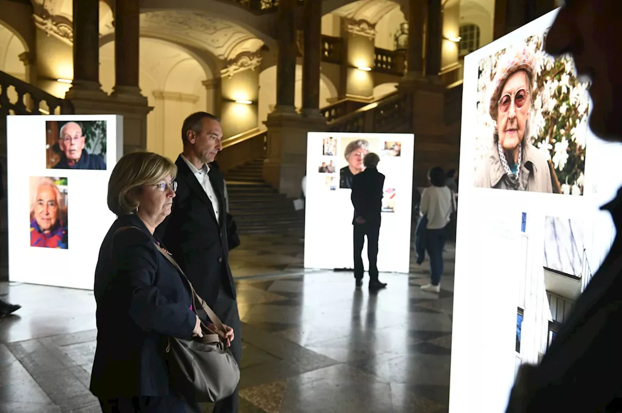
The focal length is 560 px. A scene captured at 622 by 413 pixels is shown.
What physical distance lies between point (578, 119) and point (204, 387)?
147cm

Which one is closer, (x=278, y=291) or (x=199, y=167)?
(x=199, y=167)

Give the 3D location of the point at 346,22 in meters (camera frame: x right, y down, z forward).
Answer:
(1.42, -7.35, 22.31)

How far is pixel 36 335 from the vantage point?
4965 mm

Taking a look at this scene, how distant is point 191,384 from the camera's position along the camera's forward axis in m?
1.93

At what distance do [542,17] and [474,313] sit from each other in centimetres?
112

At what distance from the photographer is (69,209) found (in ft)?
22.3

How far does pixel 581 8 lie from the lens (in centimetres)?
148

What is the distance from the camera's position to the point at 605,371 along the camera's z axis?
3.90 feet

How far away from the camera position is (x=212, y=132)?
2988 mm

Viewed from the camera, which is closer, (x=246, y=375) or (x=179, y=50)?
(x=246, y=375)

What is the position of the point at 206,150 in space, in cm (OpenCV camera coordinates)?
(-56, -30, 297)

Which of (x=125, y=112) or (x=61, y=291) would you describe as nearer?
(x=61, y=291)

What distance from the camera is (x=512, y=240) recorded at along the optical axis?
195 cm

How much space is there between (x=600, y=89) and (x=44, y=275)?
708 cm

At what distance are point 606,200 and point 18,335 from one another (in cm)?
498

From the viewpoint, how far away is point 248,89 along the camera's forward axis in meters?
20.4

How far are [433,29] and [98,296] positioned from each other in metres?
15.8

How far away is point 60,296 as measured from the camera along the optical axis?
647 centimetres

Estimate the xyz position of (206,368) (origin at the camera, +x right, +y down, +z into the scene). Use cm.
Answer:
(-37, 58, 200)

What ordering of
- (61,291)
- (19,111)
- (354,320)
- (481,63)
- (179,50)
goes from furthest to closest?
(179,50)
(19,111)
(61,291)
(354,320)
(481,63)

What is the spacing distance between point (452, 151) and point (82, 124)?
12365mm

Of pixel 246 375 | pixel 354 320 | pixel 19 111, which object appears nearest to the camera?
pixel 246 375
